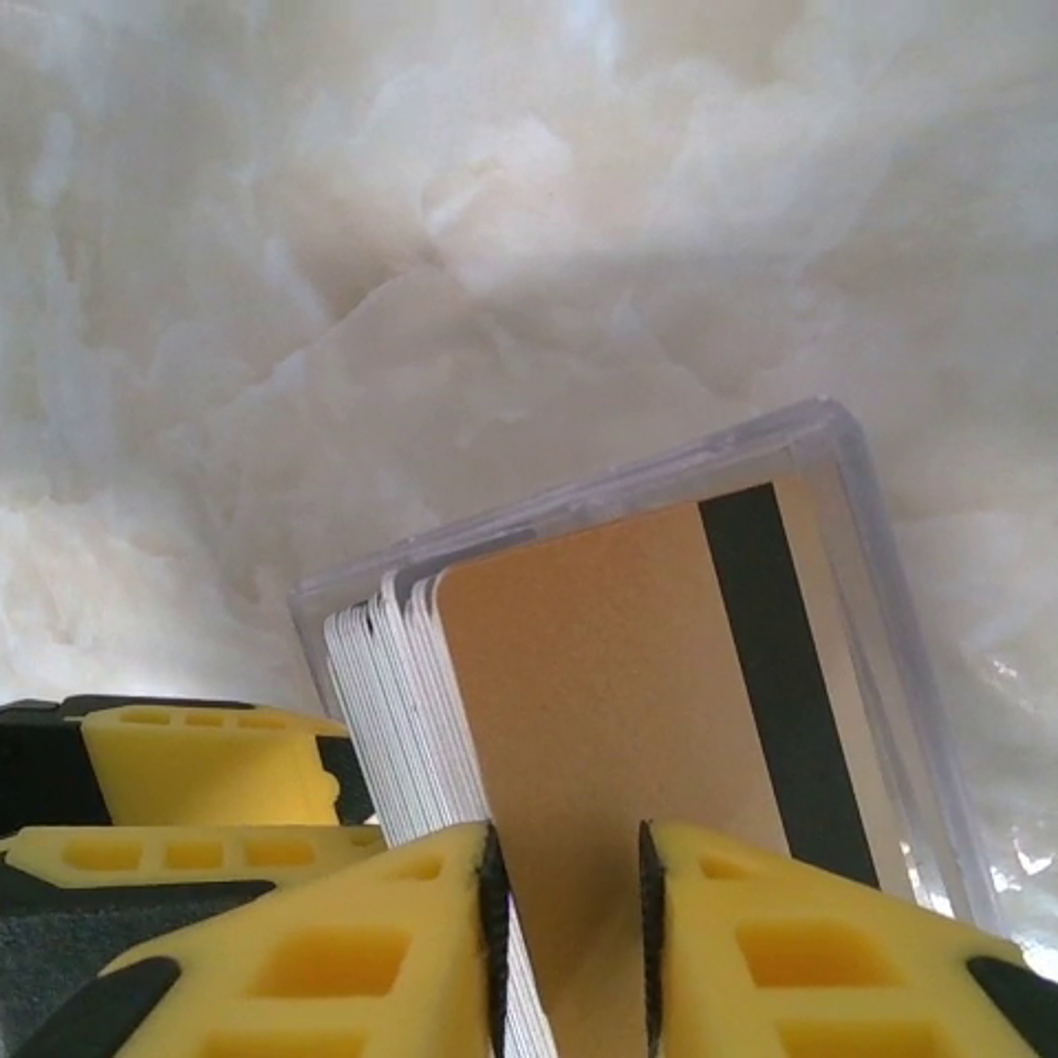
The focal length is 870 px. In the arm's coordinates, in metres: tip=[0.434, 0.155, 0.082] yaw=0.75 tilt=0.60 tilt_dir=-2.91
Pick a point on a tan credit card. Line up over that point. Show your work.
Tan credit card: pixel (651, 662)
Going straight down, the gripper lands at: (577, 866)
Error right in the picture ≈ 0.003 m
Error up in the picture ≈ 0.021 m
Picture right, in the arm's axes = (cos(yaw), sin(yaw)) = (cos(0.75), sin(0.75)) = (0.732, 0.682)
Picture up, in the arm's axes = (-sin(yaw), cos(yaw)) = (-0.682, 0.732)
Move = error right × picture right + error up × picture up = 0.003 × (0.732, 0.682) + 0.021 × (-0.682, 0.732) = (-0.012, 0.017) m
Target = tip + move = (0.434, 0.155) + (-0.012, 0.017) = (0.422, 0.172) m
Length of the move = √((-0.012)² + 0.017²) = 0.021 m
Lined up before moving (within 0.02 m)? 0.021 ≥ 0.02, so no
